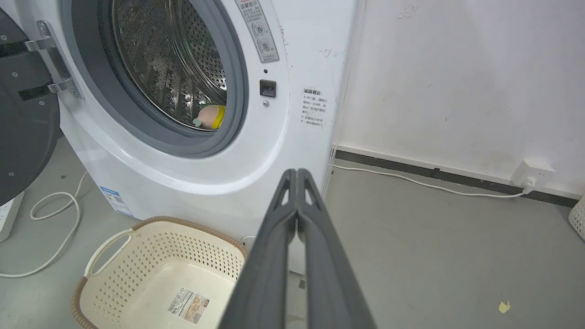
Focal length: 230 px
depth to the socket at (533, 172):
73.7 centimeters
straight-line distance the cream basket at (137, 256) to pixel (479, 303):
84.3 centimeters
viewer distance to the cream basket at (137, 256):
51.0 centimeters
